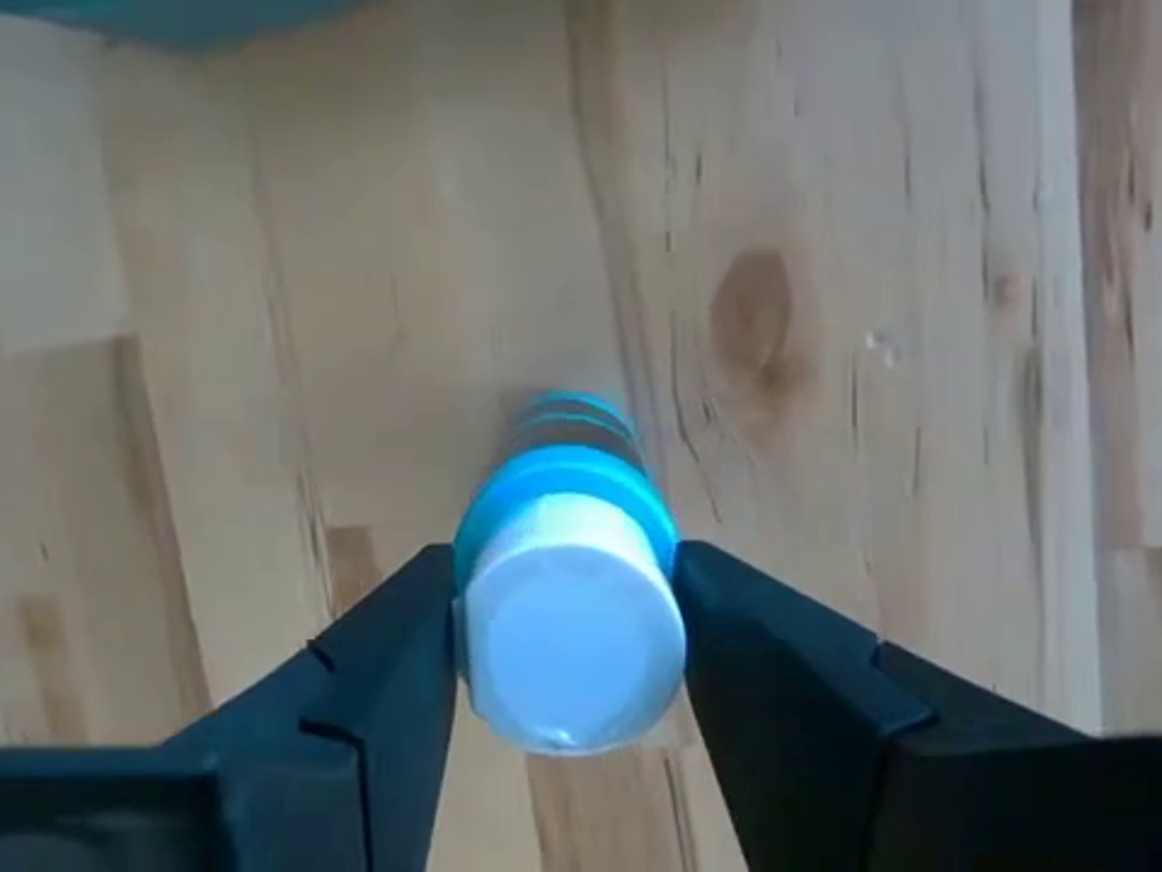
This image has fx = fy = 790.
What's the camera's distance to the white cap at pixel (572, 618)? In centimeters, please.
8.6 centimetres
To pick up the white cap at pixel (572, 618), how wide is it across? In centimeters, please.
2.4 centimetres
